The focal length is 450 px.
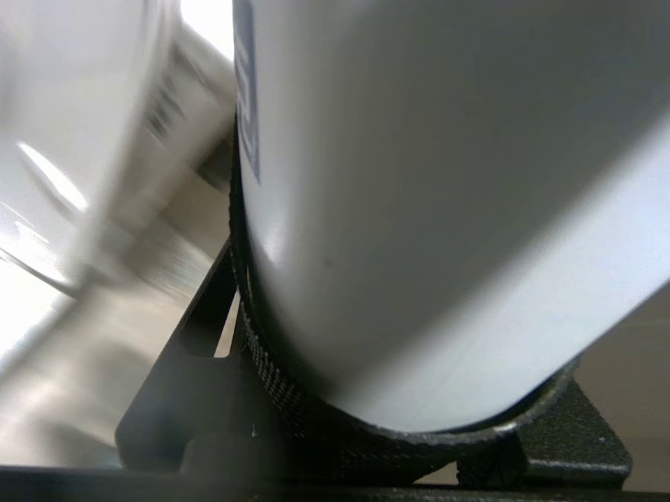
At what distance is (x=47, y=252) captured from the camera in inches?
15.18

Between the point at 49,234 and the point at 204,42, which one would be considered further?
the point at 49,234

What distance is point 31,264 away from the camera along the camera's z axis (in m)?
0.408

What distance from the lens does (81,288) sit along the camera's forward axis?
1.406 feet

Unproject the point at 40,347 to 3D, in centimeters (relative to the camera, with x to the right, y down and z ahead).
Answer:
(-28.8, 9.4, 42.1)

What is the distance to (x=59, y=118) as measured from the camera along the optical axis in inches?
10.56

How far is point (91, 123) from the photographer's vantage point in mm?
259

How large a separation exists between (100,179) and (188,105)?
100 millimetres

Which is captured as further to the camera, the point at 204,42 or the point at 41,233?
the point at 41,233

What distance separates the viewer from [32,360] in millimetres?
416

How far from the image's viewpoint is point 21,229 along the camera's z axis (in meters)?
0.368

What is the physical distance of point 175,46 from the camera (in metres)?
0.210

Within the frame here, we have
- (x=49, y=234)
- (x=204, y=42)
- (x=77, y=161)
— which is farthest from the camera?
(x=49, y=234)

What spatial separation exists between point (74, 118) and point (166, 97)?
0.076 m

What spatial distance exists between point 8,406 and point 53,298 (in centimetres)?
11.0

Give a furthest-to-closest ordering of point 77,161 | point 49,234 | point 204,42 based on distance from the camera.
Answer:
point 49,234 → point 77,161 → point 204,42

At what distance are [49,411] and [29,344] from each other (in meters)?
0.124

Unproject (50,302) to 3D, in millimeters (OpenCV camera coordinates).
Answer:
(-284, 51, 433)

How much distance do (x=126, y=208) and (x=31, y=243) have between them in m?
0.139

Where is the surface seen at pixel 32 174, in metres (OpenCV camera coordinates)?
(-0.221, -0.056, 0.316)

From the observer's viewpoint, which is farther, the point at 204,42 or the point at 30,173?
the point at 30,173

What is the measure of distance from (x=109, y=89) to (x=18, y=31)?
68 millimetres

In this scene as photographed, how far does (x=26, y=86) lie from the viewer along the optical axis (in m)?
0.265
